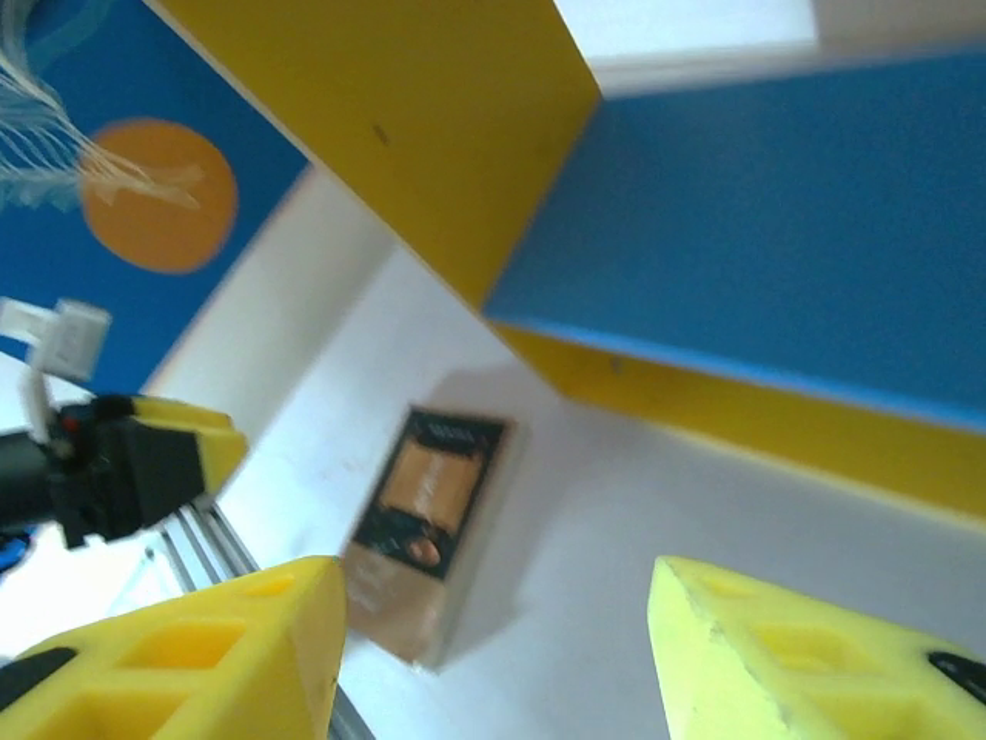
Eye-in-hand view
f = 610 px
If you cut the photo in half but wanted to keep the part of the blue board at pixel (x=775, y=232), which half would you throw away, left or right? left
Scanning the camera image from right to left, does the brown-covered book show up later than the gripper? yes
